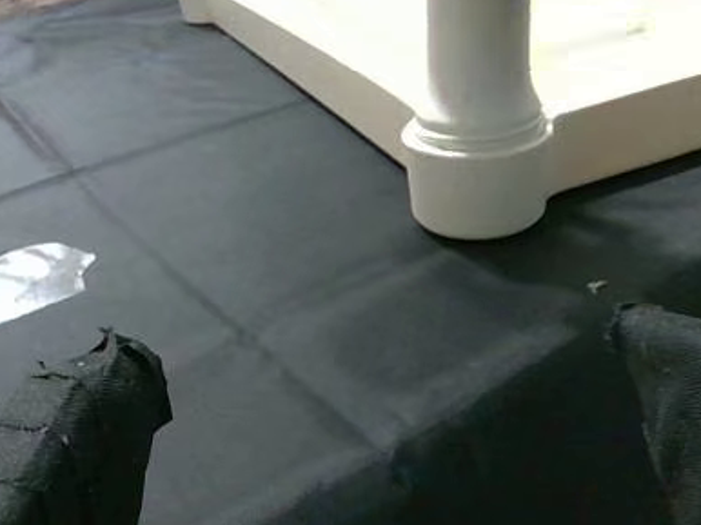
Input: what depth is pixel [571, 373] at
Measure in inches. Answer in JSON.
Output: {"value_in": 8.9}
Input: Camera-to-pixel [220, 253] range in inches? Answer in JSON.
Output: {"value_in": 12.3}
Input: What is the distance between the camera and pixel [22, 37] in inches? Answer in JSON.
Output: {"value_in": 28.1}
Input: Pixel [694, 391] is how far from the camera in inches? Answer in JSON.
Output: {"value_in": 3.4}
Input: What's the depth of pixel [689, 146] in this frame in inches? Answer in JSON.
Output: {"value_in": 12.8}
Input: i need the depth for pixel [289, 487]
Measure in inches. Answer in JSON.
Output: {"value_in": 7.7}
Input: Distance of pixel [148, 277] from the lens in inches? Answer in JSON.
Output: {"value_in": 11.8}
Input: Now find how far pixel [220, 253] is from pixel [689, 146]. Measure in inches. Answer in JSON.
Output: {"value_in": 8.1}
